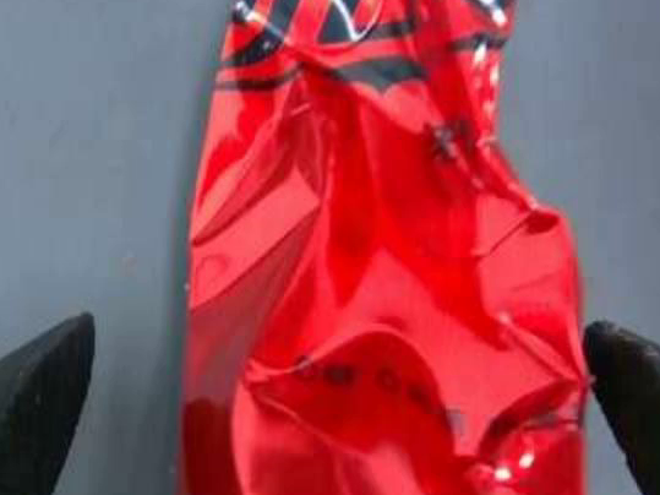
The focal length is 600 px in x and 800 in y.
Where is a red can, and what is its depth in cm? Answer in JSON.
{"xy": [383, 375], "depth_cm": 9.0}
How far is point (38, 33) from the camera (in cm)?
16.8
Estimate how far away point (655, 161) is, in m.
0.15
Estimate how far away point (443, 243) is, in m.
0.10
